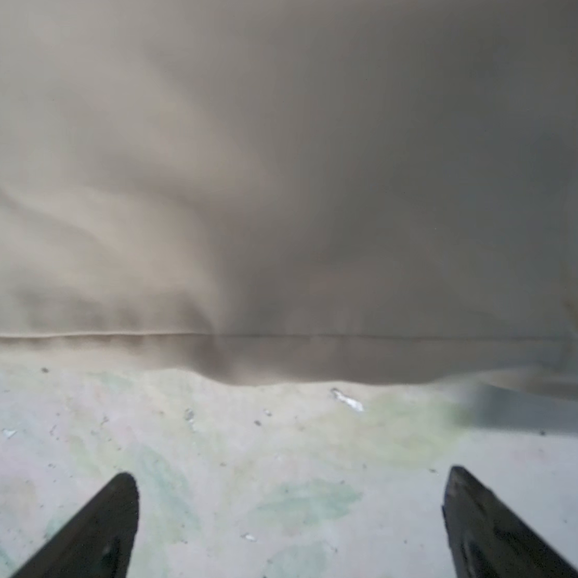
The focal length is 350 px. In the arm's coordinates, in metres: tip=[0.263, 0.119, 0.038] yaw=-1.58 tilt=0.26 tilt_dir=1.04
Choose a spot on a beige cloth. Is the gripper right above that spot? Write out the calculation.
Beige cloth: at (253, 172)
Going straight down, the gripper lands at: (299, 416)
Error right in the picture ≈ -0.013 m
Error up in the picture ≈ 0.074 m
Picture right, in the arm's axes = (cos(yaw), sin(yaw)) = (cos(-1.58), sin(-1.58)) = (-0.009, -1.000)
Picture up, in the arm's axes = (-sin(yaw), cos(yaw)) = (1.000, -0.009)
Move = error right · picture right + error up · picture up = -0.013 · (-0.009, -1.000) + 0.074 · (1.000, -0.009) = (0.074, 0.012) m
New position = tip + move = (0.263, 0.119) + (0.074, 0.012) = (0.337, 0.131) m
Length of the move = √(0.074² + 0.012²) = 0.075 m
Lined up (within 0.02 m)? 0.075 ≥ 0.02, so no
